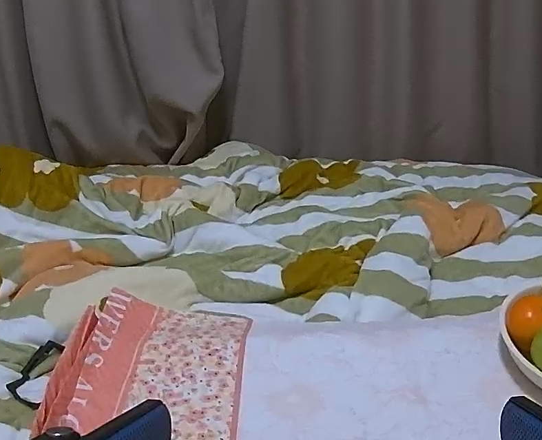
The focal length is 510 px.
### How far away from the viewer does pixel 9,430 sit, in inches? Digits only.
25.5

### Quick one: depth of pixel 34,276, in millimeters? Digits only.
970

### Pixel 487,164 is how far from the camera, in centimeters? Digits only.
163.2

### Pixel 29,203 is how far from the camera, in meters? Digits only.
1.127

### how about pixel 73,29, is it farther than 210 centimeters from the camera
No

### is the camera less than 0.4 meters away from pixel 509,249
No

